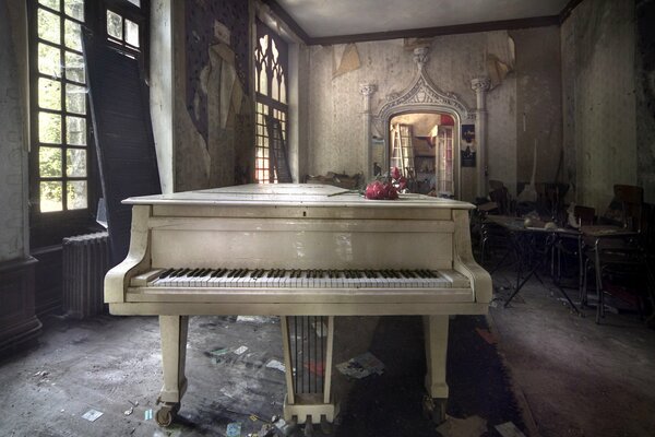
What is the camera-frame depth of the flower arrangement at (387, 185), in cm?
229.9
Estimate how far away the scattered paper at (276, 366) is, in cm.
273.2
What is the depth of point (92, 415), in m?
2.127
